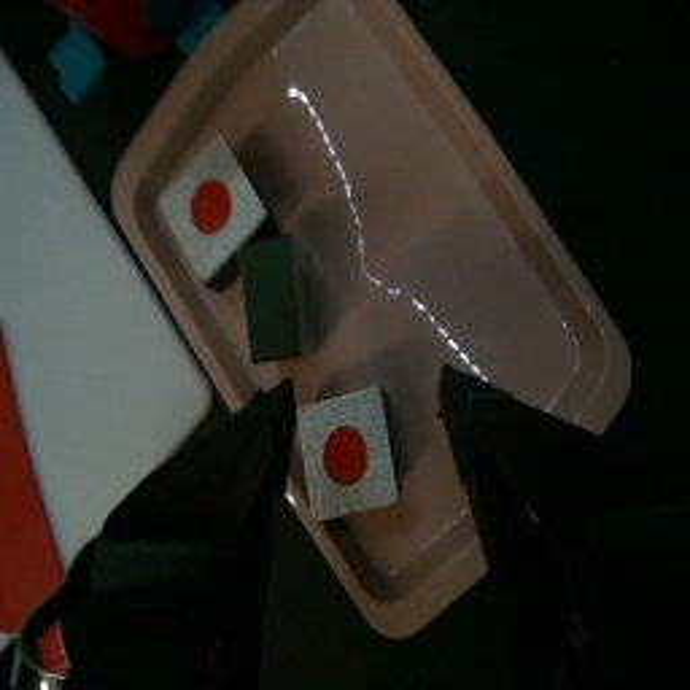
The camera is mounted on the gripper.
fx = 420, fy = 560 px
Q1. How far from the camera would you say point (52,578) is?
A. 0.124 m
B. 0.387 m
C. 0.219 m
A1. C.

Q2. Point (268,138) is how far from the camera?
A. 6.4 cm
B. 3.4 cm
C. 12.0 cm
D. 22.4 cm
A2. D.

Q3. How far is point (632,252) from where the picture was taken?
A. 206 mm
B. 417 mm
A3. A.

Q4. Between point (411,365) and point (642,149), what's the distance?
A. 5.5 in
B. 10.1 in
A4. A.

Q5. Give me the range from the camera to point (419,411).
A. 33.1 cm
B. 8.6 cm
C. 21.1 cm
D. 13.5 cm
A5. C.

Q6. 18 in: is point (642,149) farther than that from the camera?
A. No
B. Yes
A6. A.

